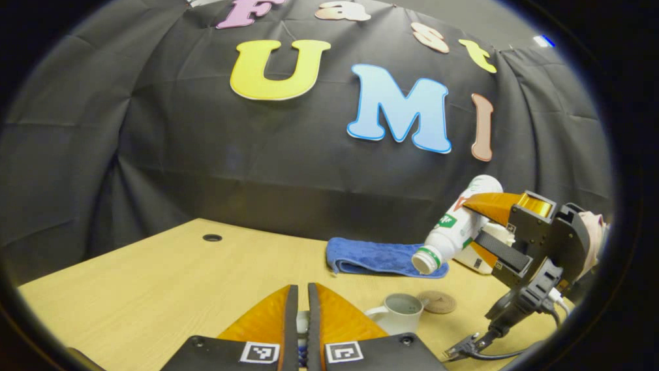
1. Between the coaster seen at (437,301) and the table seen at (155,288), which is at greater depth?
The coaster
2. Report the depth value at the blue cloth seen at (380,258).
19.9 inches
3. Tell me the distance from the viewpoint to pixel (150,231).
23.0 inches
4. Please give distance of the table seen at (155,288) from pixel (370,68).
36.9 inches
